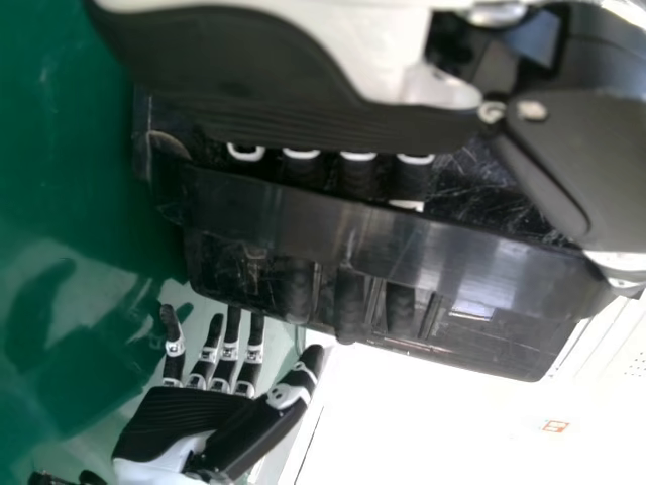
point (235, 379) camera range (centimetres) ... 23
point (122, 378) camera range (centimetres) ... 21
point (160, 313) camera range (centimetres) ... 23
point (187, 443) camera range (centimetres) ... 17
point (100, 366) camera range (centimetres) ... 19
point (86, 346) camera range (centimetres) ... 18
